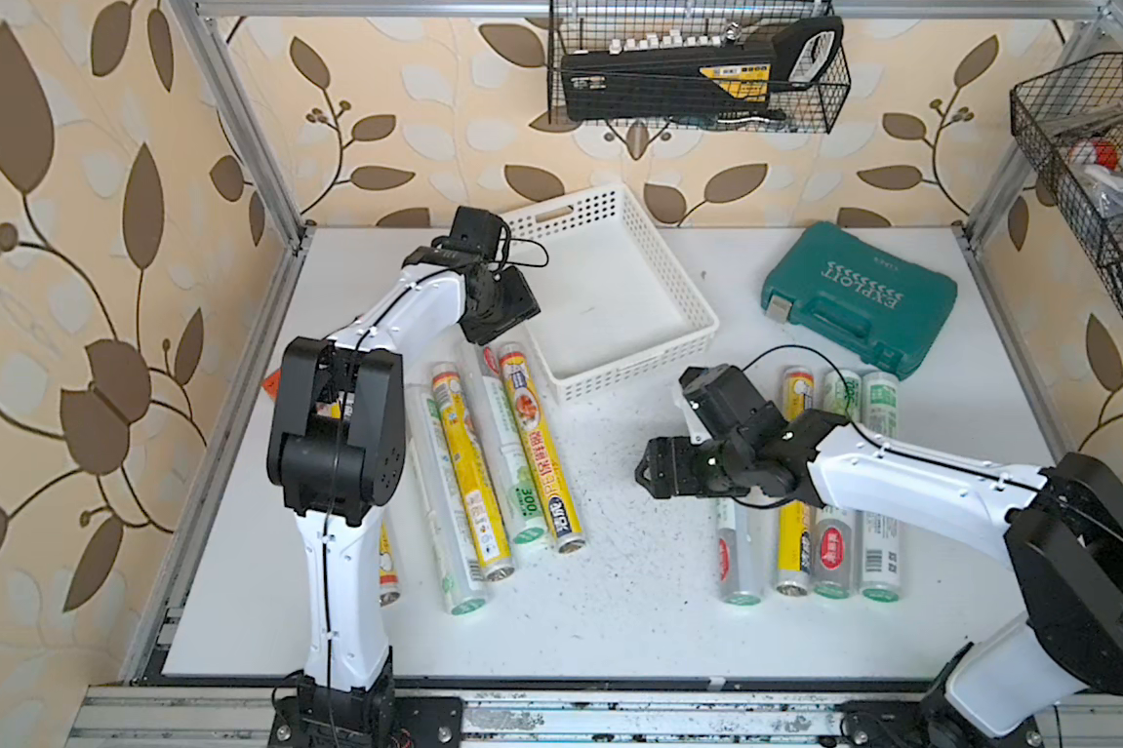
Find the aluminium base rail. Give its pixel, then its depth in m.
(112, 741), 0.759 m
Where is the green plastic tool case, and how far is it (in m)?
(862, 300), 1.073 m
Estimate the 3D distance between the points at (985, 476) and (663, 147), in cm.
73.7
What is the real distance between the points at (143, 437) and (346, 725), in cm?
45.5
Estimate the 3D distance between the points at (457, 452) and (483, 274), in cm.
27.9
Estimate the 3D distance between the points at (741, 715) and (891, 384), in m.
0.47
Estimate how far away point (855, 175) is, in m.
1.18
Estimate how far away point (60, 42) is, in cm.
74.0
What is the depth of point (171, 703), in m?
0.79
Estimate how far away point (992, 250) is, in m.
1.24
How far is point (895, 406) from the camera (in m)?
0.96
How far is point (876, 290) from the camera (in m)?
1.08
